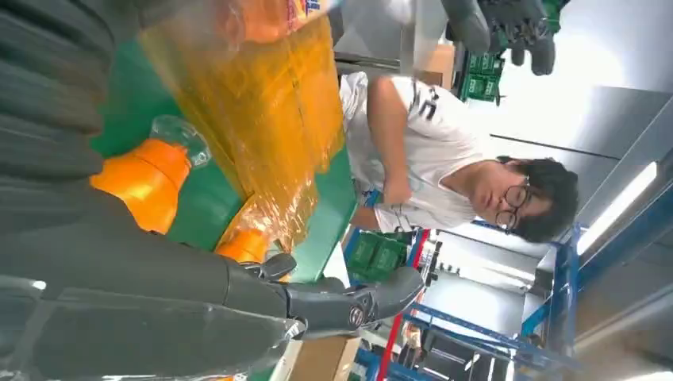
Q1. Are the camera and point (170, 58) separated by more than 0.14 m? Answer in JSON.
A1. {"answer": true}

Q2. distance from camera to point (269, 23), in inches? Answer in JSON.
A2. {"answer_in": 18.0}

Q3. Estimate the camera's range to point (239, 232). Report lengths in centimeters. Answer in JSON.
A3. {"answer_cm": 51.0}

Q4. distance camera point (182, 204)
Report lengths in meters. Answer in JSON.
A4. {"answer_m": 0.406}

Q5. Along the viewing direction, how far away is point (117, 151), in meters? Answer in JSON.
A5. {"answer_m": 0.313}

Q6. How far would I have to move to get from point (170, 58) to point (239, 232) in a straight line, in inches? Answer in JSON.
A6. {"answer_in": 10.2}

